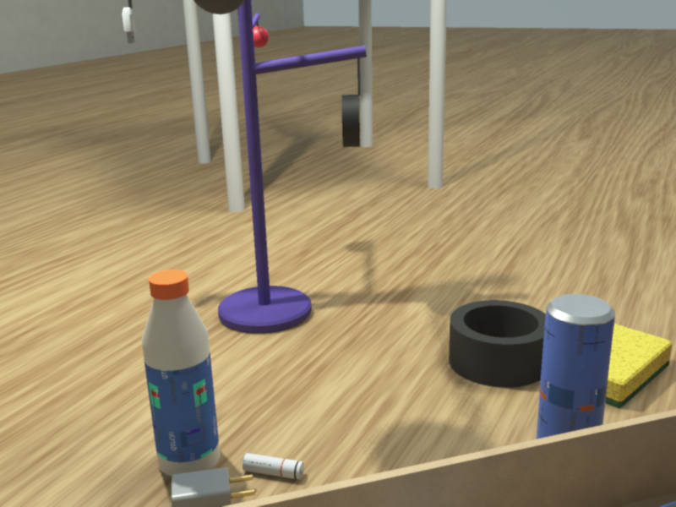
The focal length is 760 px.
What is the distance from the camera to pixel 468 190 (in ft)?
4.588

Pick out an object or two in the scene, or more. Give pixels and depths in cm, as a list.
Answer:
- can [575,364]: 59.7 cm
- battery [273,466]: 62.0 cm
- plug [206,488]: 58.2 cm
- USB stick [128,24]: 79.4 cm

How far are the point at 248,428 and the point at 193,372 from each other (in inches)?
4.66

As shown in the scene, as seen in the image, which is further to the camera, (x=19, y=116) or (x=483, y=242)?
(x=19, y=116)

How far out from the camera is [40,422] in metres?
0.712

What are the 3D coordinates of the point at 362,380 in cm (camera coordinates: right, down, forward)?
(2.5, 12.9, 76.7)

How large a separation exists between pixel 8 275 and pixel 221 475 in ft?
2.011

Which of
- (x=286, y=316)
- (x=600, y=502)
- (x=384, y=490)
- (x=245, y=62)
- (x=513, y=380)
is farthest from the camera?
(x=286, y=316)

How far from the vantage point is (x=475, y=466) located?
1.708 feet

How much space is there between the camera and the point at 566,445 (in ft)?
1.769

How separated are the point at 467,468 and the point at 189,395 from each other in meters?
0.227

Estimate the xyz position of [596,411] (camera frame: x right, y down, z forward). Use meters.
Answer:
(0.210, 0.129, 0.615)

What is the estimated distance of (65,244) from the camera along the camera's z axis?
1179 millimetres

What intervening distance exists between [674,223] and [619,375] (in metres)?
0.577

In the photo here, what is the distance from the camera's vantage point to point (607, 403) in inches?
28.05

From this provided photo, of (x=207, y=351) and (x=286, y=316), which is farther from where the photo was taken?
(x=286, y=316)

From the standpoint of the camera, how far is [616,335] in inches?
30.92

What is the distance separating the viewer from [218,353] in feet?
2.722
